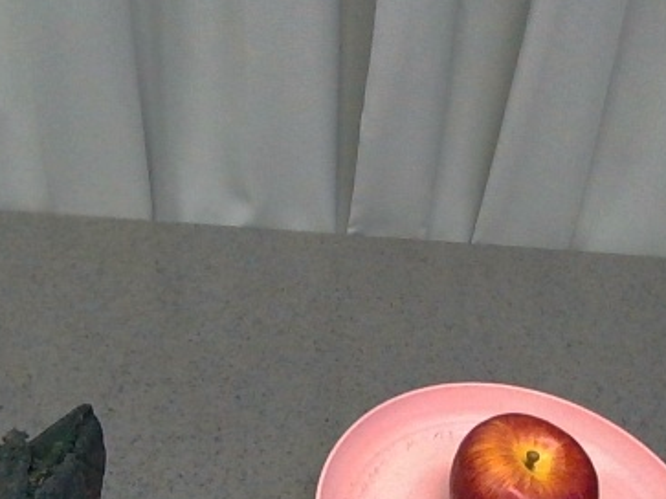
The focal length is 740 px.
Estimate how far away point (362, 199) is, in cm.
71.9
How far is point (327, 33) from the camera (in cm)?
64.1
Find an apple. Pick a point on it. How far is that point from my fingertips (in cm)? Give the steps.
Where the fingertips would meet: at (408, 432), depth ≈ 10.2 cm
Apple: at (525, 494), depth ≈ 37.4 cm
Forward = object depth - fingertip depth = 37.4 - 10.2 = 27.2 cm
Right of the fingertips ≈ 8.8 cm
Down from the fingertips ≈ 8.1 cm
Total distance = √(forward² + right² + down²) = √(27.2² + 8.8² + 8.1²) = 29.7 cm
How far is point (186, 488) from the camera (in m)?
0.453
